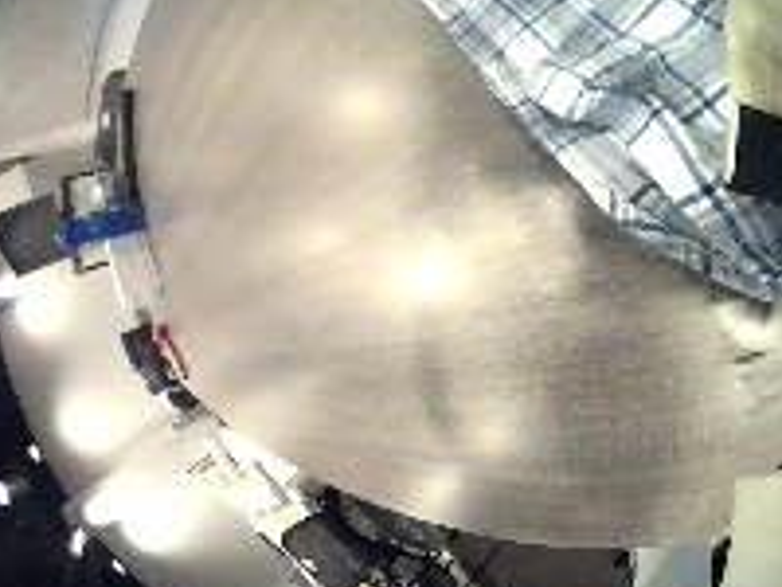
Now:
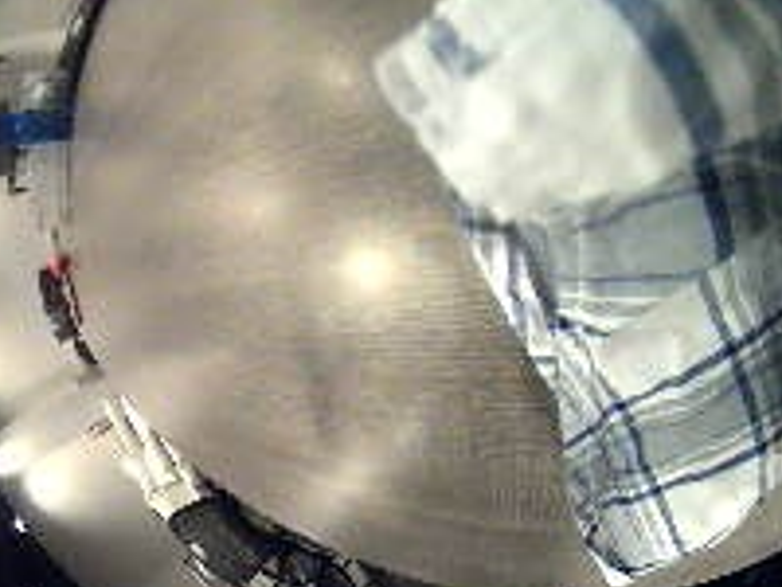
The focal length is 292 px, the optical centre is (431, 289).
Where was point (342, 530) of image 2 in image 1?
[450, 503]
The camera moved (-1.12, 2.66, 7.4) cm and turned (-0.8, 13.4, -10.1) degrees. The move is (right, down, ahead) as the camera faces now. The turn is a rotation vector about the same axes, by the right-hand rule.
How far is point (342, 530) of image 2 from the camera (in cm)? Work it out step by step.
Match in image 1: (450, 503)
Lens distortion: too large to triangulate
Depth ≈ 17.0 cm
